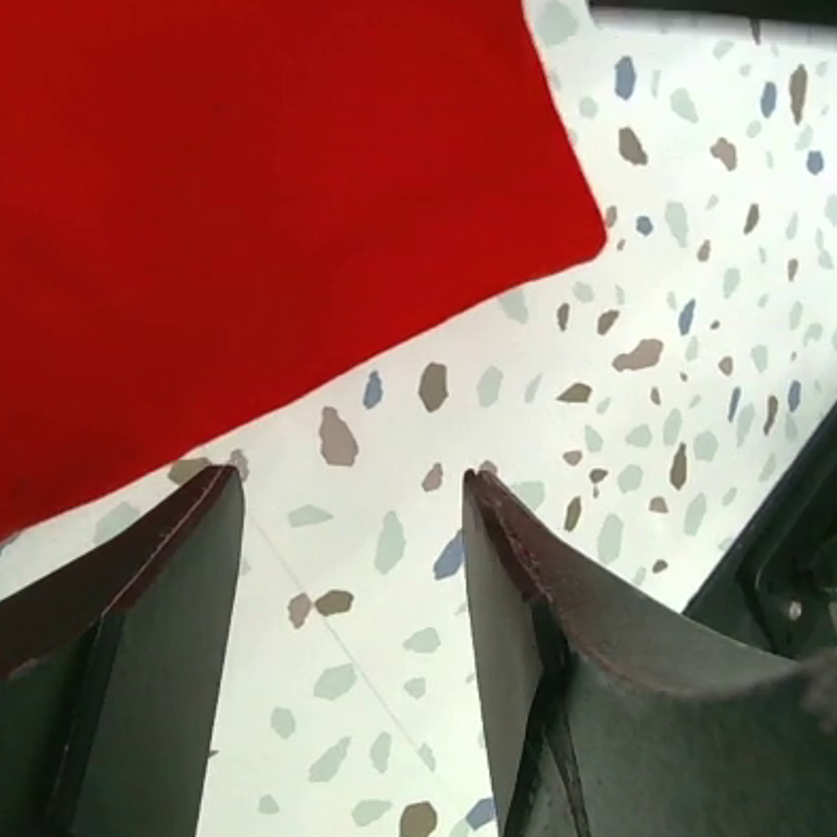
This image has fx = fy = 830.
With 6 centimeters more along my pointing direction, would I still be short of the red cloth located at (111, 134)?

yes

From the jaws, how far left or right is the red cloth in cm?

left by 5.8

